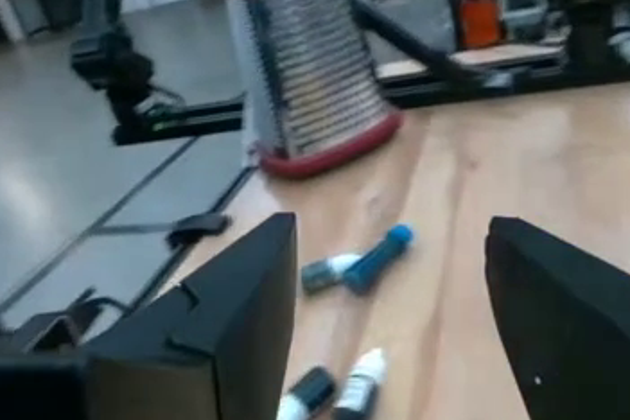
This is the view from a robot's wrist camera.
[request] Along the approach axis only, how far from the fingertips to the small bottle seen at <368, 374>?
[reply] 6.1 inches.
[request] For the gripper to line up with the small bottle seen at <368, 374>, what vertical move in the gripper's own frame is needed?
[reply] Down: 7.0 inches.
